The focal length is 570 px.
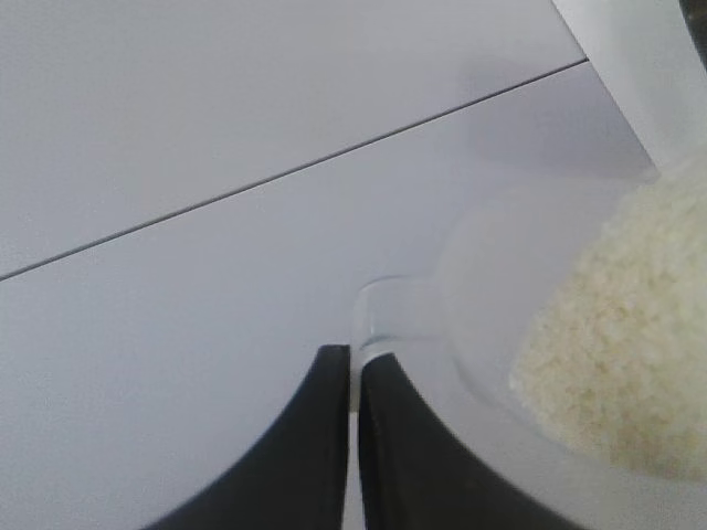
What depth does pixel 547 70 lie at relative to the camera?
1.478 ft

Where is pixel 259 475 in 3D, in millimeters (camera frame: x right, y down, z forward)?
(-14, 28, 73)

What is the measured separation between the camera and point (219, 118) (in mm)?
423

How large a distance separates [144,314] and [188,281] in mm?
35

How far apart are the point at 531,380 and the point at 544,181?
14.7cm

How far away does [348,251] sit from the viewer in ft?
1.307

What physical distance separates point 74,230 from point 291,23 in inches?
8.87

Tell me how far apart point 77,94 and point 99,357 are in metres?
0.196

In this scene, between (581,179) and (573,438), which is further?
(581,179)

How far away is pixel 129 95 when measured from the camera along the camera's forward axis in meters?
0.423

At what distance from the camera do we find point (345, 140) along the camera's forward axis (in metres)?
0.425

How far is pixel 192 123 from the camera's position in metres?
0.420

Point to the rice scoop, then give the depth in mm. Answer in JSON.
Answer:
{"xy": [485, 275], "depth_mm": 394}

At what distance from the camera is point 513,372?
1.207ft

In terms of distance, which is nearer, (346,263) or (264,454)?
(264,454)

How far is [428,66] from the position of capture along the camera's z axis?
44.7 centimetres

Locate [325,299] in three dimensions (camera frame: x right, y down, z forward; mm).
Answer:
(-28, 30, 386)

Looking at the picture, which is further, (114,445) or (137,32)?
(137,32)
